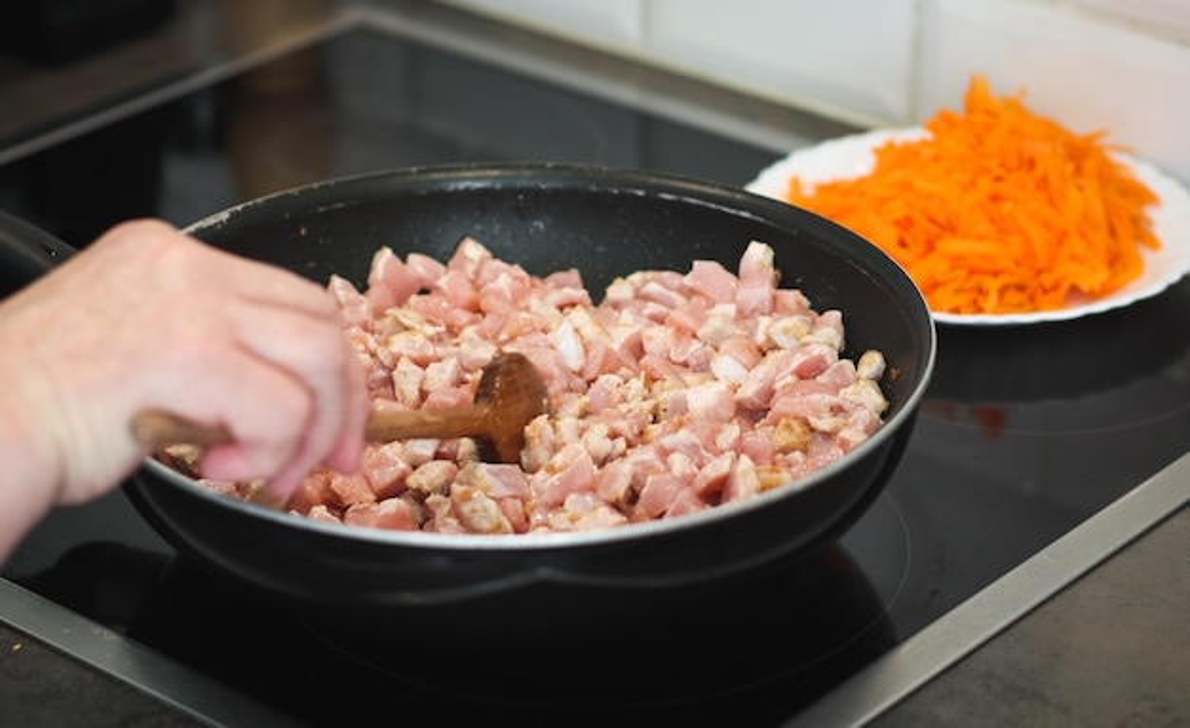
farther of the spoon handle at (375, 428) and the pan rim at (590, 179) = The pan rim
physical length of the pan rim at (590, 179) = 30.5 cm
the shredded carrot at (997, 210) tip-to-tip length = 14.9 cm
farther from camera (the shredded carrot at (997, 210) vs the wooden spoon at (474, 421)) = The shredded carrot
